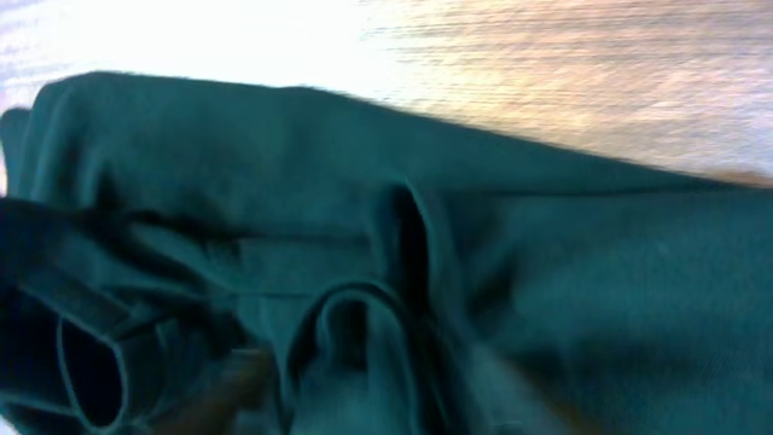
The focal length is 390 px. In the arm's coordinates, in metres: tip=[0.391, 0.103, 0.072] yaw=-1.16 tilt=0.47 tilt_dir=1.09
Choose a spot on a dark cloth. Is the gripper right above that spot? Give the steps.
Dark cloth: at (447, 259)
Going straight down, the gripper lands at: (431, 295)
Error right in the picture ~ 0.006 m
Error up in the picture ~ 0.014 m
Picture right, in the arm's axes = (cos(yaw), sin(yaw)) = (cos(-1.16), sin(-1.16)) = (0.399, -0.917)
Picture up, in the arm's axes = (-sin(yaw), cos(yaw)) = (0.917, 0.399)
Move = error right * picture right + error up * picture up = 0.006 * (0.399, -0.917) + 0.014 * (0.917, 0.399) = (0.015, 0.000) m
Target = tip + move = (0.391, 0.103) + (0.015, 0.000) = (0.406, 0.103) m
Length of the move = sqrt(0.015**2 + 0.000**2) = 0.015 m
Lined up (within 0.02 m)? 0.015 < 0.02, so yes
